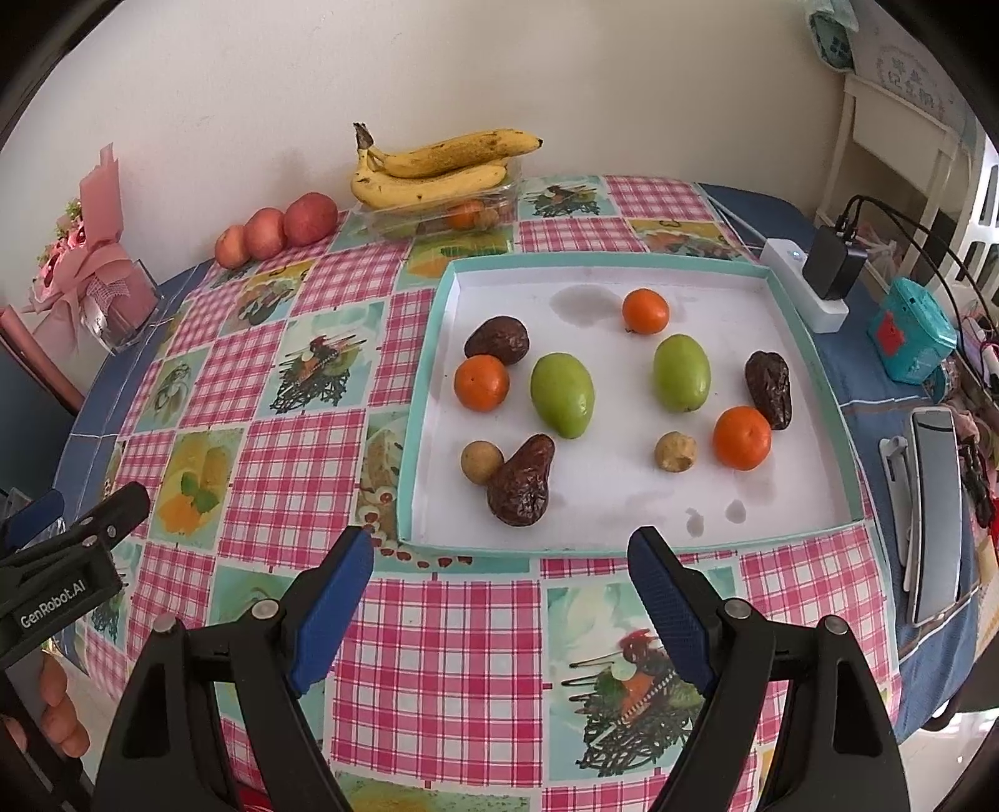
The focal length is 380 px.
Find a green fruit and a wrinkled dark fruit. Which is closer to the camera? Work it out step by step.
Green fruit: pixel (563, 396), depth ≈ 21.9 cm
Wrinkled dark fruit: pixel (518, 489), depth ≈ 19.8 cm
Comparison: 19.8 < 21.9
Closer: wrinkled dark fruit
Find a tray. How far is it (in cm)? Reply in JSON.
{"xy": [609, 489], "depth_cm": 21.8}
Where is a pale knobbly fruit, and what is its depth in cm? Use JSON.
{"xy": [674, 452], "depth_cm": 20.3}
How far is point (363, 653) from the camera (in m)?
0.19
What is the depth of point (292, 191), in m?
0.44
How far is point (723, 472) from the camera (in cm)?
21.1
